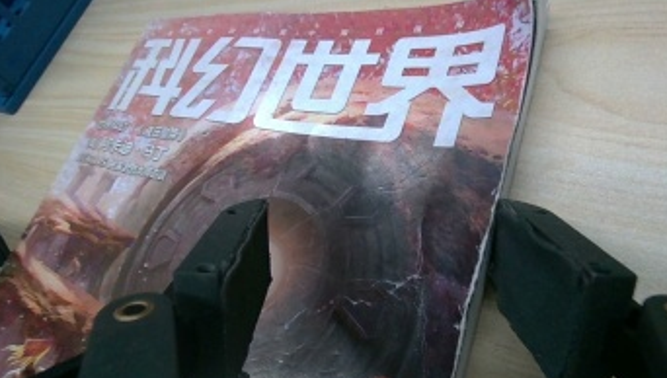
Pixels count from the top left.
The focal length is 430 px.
Weighing pixel (x=190, y=104) against pixel (x=628, y=162) for camera distance, the nearer is pixel (x=628, y=162).
Relative to the camera, pixel (x=387, y=34) sits at a depth of 5.9 in.
The image puts pixel (x=338, y=357) at a depth of 4.1 in.
Compared with pixel (x=478, y=207), pixel (x=104, y=215) is farther from the lens by 2.3 in.
The actual distance between pixel (x=387, y=34) and pixel (x=628, y=162) is close to 3.4 in.
Pixel (x=595, y=363) sits 2.6 in from the camera.
